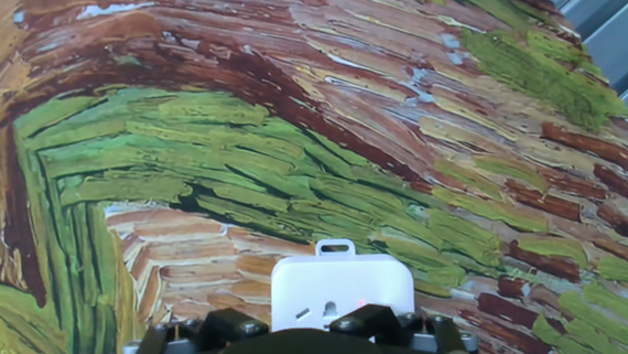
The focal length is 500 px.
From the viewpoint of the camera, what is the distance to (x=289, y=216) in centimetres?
28.2

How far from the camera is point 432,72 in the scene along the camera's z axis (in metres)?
0.29

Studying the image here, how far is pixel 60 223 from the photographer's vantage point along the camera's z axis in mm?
273

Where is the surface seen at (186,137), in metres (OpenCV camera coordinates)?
(-0.072, -0.022, 0.280)

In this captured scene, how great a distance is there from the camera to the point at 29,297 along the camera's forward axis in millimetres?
271

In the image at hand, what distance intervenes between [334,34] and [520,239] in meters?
0.16

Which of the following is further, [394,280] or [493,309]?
[493,309]

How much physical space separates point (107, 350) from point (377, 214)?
16.7cm

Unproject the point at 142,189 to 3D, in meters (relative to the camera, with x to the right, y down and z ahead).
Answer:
(-0.096, 0.007, 0.277)

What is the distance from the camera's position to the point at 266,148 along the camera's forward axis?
0.28 metres

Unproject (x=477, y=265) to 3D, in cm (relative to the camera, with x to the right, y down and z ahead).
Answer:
(9.4, 5.1, 29.0)

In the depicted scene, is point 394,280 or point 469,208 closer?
point 394,280

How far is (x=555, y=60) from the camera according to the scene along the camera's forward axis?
0.977 feet

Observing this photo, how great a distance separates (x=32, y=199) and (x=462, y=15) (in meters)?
0.27

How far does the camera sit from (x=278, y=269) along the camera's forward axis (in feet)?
0.85

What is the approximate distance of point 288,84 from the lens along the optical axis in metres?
0.29

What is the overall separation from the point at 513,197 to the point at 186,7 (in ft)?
0.72

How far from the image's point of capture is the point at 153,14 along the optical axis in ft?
0.92

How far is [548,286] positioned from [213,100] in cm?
22.1

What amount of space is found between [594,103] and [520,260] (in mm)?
104

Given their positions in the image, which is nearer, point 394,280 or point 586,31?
point 394,280
